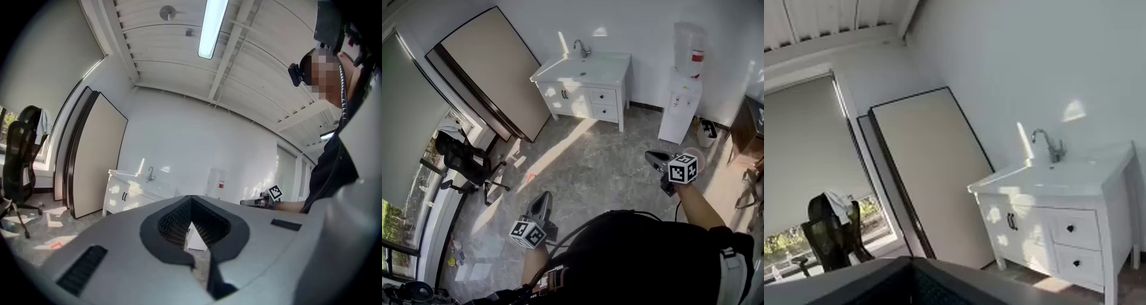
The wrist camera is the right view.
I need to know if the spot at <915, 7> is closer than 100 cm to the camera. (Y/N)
N

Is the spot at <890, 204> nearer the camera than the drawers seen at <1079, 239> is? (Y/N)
N

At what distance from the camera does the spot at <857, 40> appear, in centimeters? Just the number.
220.5

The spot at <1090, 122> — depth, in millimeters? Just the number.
1218

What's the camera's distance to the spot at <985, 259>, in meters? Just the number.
1.839

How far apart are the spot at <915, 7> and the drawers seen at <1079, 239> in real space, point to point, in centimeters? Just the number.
259.3

